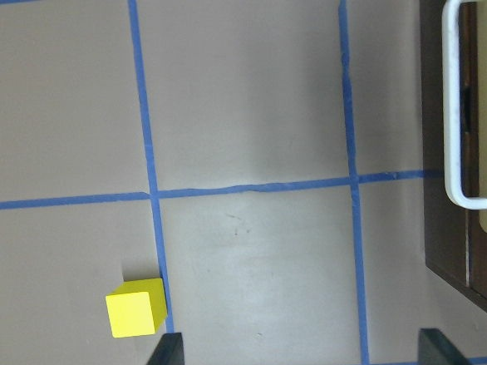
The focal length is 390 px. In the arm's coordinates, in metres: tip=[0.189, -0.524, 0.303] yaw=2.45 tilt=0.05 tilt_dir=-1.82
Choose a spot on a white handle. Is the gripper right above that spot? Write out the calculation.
White handle: at (450, 21)
Where the gripper would land: (285, 230)
Offset right in the picture ~ 0.123 m
Offset up in the picture ~ 0.181 m
Picture right, in the arm's axes = (cos(yaw), sin(yaw)) = (cos(2.45), sin(2.45)) = (-0.770, 0.638)
Picture up, in the arm's axes = (-sin(yaw), cos(yaw)) = (-0.638, -0.770)
Move = offset right * picture right + offset up * picture up = 0.123 * (-0.770, 0.638) + 0.181 * (-0.638, -0.770) = (-0.210, -0.061) m
Goal = tip + move = (0.189, -0.524) + (-0.210, -0.061) = (-0.021, -0.585) m
Distance to move = sqrt((-0.210)**2 + (-0.061)**2) = 0.219 m
Lined up (within 0.02 m)? 0.219 >= 0.02, so no
